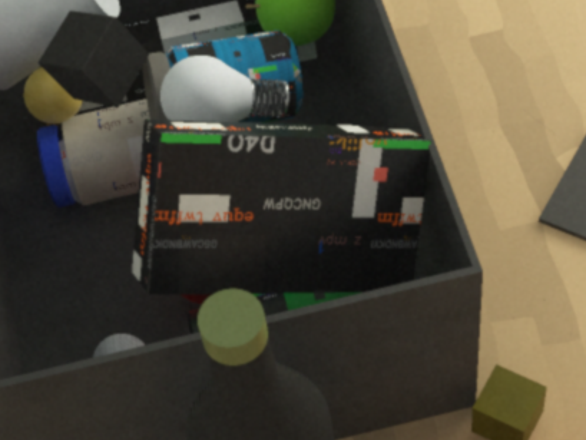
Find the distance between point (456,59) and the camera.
~42.0 inches
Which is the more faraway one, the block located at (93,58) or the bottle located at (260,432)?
the block
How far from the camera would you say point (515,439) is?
~34.0 inches
